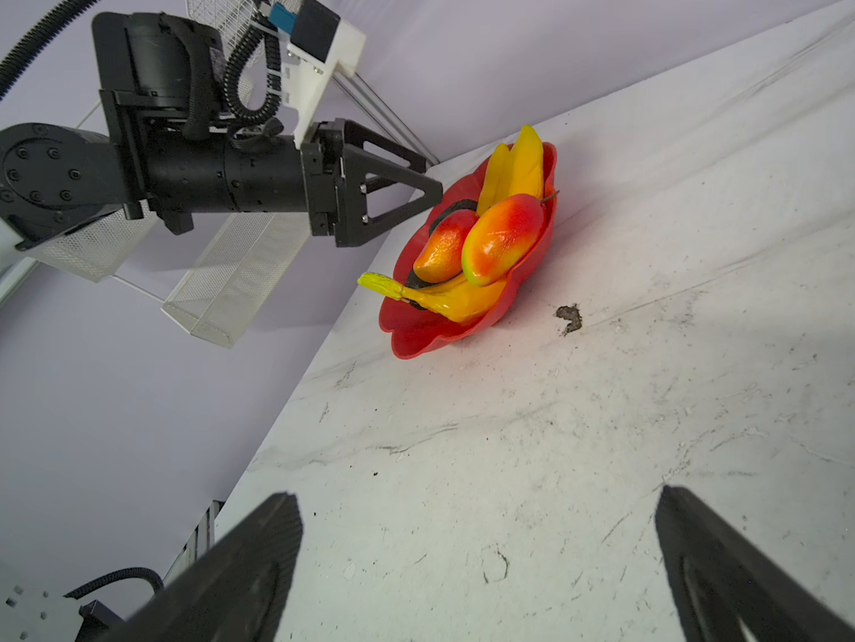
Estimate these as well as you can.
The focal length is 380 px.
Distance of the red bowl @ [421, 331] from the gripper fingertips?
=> 29.2 cm
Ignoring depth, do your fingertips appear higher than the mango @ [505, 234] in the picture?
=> no
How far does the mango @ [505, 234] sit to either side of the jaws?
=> 2.8 cm right
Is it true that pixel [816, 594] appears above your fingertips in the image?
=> no
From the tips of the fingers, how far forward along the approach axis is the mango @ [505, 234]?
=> 22.1 cm
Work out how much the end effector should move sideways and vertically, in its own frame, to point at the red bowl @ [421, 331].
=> 4.8 cm left and 11.8 cm down
